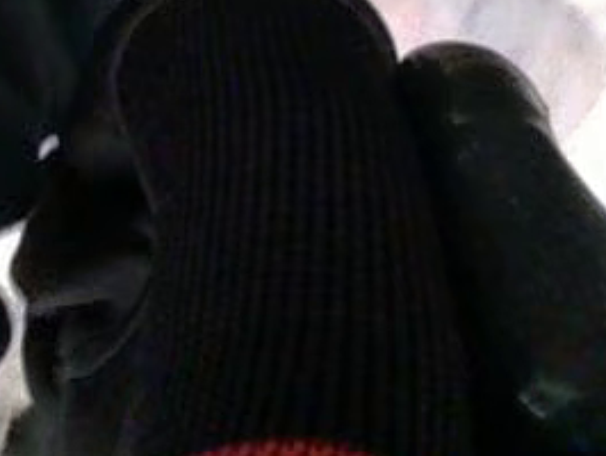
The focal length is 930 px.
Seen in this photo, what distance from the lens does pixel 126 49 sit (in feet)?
0.253

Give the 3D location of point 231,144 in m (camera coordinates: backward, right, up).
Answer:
(-0.064, -0.005, 0.006)

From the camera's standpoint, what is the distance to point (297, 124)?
2.54 inches

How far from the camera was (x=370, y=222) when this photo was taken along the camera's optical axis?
2.40 inches

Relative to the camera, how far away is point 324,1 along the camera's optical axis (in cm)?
7.6

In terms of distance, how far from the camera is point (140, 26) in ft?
0.251

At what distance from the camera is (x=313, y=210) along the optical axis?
0.060 m

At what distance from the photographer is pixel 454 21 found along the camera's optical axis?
745mm

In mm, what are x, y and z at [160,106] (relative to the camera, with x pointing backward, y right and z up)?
(-70, -11, 9)

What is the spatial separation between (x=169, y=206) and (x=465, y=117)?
0.024m

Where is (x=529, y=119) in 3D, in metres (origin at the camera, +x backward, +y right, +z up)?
(-0.075, 0.018, 0.009)

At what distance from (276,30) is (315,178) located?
0.051ft

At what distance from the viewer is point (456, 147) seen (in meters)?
0.070

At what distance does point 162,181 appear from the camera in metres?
0.066
